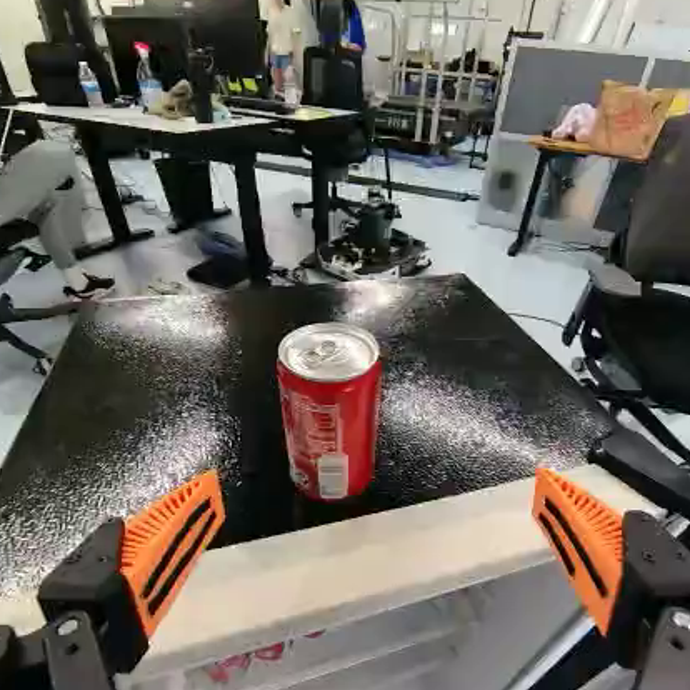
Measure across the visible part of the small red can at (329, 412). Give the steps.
Real size ≈ 5.4 cm
Edges: (282, 412), (377, 412)
Apparent size = 377 - 282 = 95 px
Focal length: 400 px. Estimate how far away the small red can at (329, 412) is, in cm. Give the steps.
Distance = focal length × real size / apparent size = 400 × 5.4 / 95 = 22.7 cm
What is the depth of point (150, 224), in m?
3.003
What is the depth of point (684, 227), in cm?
117.4
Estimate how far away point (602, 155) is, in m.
2.326
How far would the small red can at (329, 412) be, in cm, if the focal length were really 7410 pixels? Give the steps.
Distance = focal length × real size / apparent size = 7410 × 5.4 / 95 = 421.2 cm
